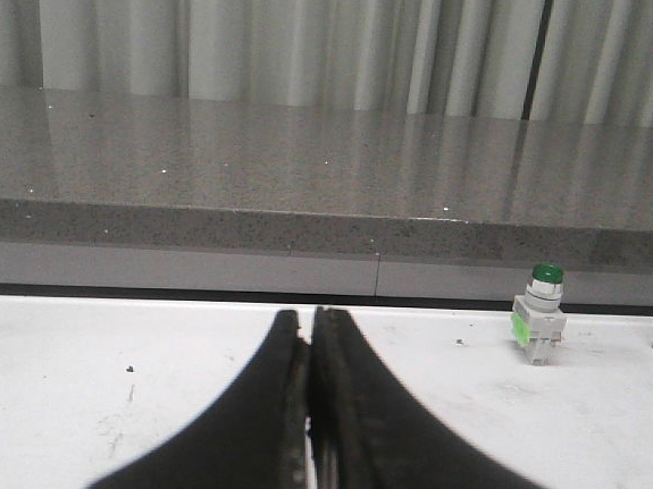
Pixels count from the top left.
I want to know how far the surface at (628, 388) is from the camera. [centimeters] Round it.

46 centimeters

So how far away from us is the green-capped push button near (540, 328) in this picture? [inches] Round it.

18 inches

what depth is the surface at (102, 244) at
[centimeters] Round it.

51 centimeters

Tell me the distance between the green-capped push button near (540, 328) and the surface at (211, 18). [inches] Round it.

33 inches

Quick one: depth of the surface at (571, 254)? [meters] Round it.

0.54 meters

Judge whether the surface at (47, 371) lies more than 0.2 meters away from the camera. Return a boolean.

true

